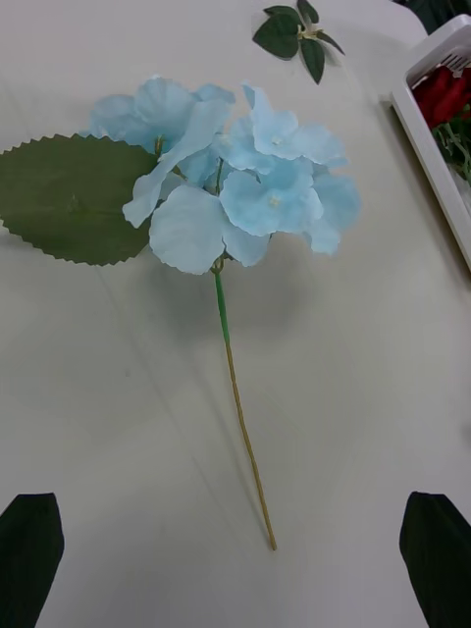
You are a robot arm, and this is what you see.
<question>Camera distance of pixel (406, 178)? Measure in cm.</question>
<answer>53 cm</answer>
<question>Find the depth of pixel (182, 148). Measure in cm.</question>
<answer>16 cm</answer>
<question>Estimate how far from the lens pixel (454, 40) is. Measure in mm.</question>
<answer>501 mm</answer>
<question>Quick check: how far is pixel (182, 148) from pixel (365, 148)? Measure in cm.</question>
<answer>39 cm</answer>
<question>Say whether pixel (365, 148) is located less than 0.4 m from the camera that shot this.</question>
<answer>nope</answer>
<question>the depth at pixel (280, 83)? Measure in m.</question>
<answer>0.40 m</answer>
